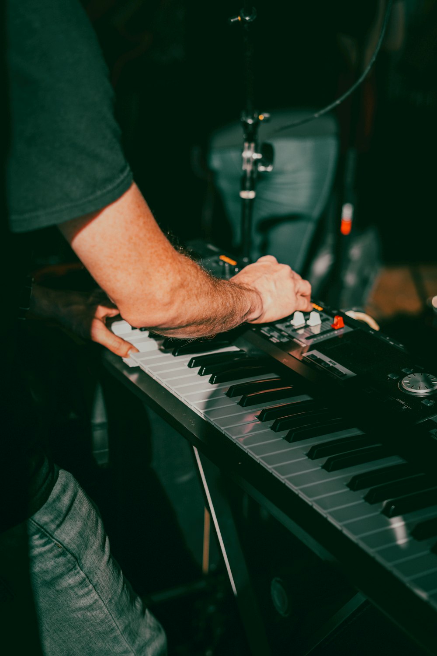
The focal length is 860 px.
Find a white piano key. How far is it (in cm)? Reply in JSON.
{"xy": [206, 384], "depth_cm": 122.6}
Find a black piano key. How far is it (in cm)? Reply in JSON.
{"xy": [380, 476], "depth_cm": 103.3}
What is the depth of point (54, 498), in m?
1.135
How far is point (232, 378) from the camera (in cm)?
123.9
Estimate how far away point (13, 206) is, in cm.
92.8
